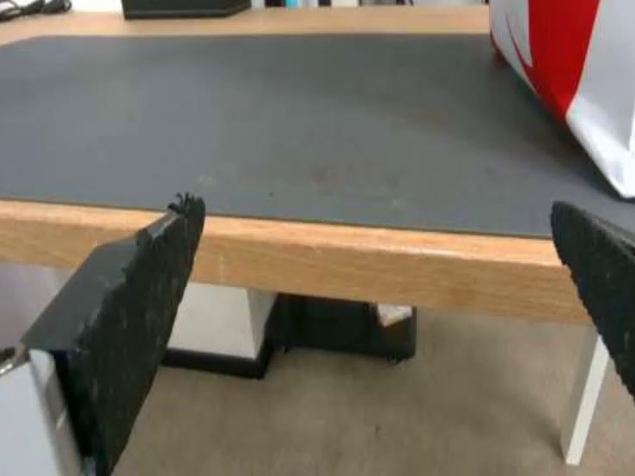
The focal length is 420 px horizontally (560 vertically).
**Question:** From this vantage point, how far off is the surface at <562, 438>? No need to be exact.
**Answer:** Approximately 97 centimeters.

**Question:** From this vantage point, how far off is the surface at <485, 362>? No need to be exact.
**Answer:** Approximately 118 centimeters.

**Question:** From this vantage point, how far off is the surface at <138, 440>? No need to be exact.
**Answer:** Approximately 113 centimeters.

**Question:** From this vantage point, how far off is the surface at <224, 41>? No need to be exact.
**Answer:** Approximately 56 centimeters.

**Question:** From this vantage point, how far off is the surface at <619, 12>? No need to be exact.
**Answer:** Approximately 18 centimeters.

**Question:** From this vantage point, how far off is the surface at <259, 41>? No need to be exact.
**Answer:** Approximately 55 centimeters.

